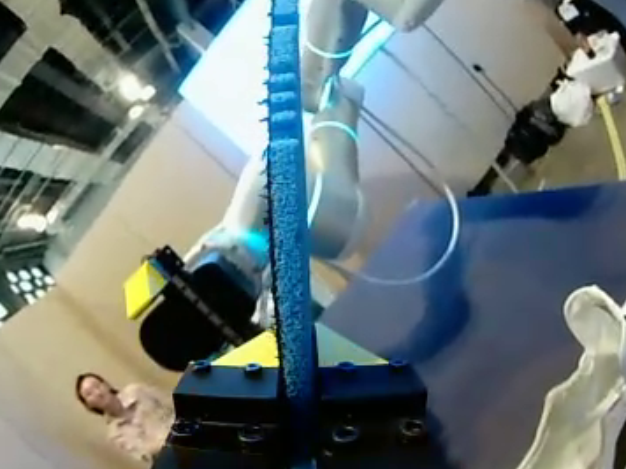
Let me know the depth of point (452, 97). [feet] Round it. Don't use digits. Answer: seven feet
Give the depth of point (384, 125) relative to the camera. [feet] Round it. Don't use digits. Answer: seven feet
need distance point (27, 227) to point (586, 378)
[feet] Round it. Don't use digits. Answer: twenty-four feet
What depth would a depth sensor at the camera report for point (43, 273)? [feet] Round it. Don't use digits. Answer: eighteen feet
